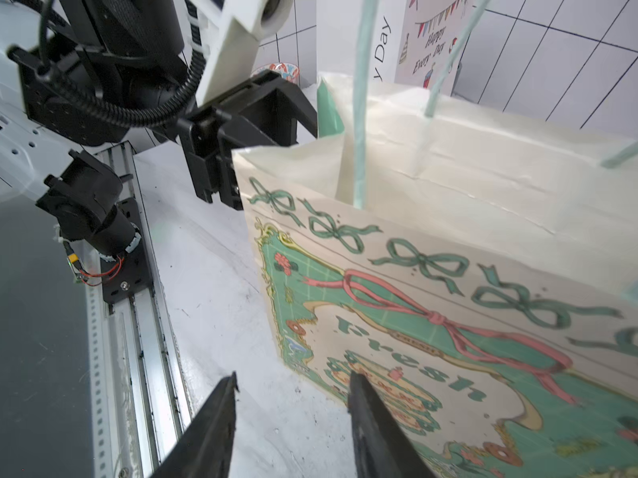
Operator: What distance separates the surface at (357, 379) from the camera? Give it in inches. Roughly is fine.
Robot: 4 inches
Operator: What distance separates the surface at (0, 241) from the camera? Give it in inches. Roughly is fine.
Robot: 17 inches
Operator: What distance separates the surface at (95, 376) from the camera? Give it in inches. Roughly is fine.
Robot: 12 inches
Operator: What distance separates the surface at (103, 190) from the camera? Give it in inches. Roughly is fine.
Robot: 13 inches
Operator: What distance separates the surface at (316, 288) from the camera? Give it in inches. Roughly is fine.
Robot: 6 inches
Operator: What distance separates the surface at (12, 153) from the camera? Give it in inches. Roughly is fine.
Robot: 10 inches
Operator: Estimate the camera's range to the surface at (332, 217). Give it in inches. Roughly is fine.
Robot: 4 inches
